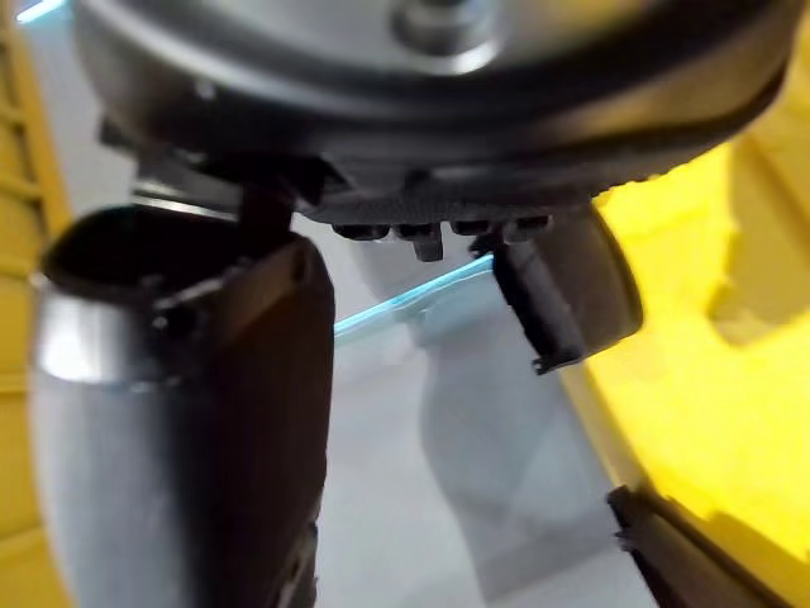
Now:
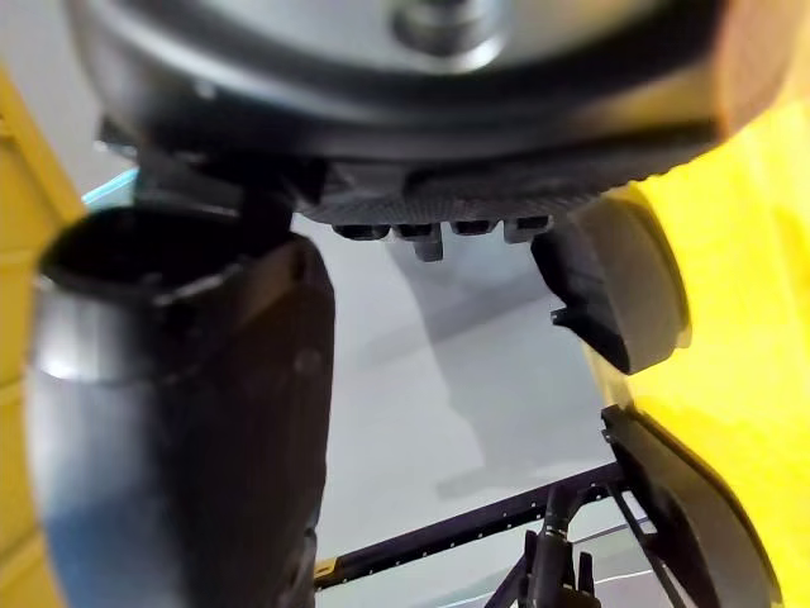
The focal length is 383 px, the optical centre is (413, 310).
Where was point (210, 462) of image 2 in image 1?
on the gripper
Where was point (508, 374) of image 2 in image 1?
out of view
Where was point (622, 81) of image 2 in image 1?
on the gripper
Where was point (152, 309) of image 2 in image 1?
on the gripper
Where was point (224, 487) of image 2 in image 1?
on the gripper
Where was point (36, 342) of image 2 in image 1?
on the gripper
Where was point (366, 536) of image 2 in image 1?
out of view
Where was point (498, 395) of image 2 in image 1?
out of view
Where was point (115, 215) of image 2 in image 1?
on the gripper
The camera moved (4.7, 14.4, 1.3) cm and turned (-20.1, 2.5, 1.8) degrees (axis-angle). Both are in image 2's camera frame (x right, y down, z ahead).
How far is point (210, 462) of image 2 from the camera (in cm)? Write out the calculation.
Match in image 1: it moves with the camera, so can't triangulate
Estimated depth ≈ 4.4 cm
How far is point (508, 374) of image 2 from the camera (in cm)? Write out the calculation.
Match in image 1: out of view, so can't triangulate
Estimated depth ≈ 67.4 cm
